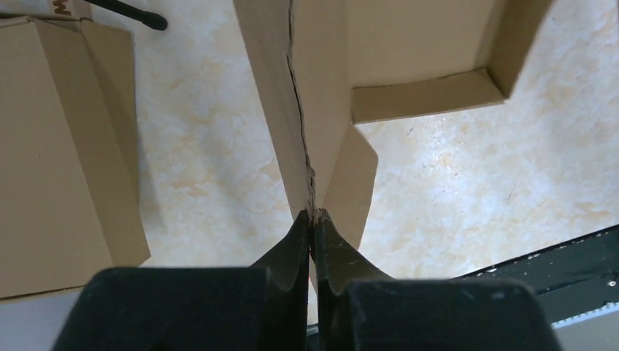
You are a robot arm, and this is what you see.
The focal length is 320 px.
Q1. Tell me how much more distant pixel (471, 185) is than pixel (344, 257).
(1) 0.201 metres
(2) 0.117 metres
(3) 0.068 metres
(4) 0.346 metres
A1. (4) 0.346 metres

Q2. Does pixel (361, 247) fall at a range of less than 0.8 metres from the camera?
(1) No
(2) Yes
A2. (2) Yes

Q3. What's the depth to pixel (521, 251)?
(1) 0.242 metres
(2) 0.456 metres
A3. (2) 0.456 metres

